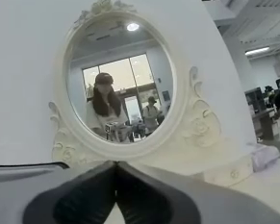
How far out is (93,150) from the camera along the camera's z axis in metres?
0.524

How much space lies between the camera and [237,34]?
3.284 meters

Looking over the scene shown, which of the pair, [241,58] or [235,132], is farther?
[241,58]

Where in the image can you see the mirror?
(121,89)

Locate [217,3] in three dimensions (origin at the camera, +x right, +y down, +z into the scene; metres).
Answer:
(1.569, -2.006, 2.215)

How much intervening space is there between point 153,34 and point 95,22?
0.909 ft

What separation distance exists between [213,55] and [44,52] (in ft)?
2.603

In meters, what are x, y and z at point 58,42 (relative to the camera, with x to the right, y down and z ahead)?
(-0.385, -0.330, 0.566)

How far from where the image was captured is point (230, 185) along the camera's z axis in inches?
15.99

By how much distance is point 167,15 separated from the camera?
0.589 metres

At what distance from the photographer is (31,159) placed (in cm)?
53.1

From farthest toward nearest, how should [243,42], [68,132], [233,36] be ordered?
[243,42] > [233,36] > [68,132]

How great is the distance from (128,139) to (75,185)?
0.495 m

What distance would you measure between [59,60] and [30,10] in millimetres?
493

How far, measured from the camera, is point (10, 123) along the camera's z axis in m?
0.548

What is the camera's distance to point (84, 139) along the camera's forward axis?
52.7 centimetres

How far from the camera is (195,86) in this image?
54.7 cm

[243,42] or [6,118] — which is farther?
[243,42]
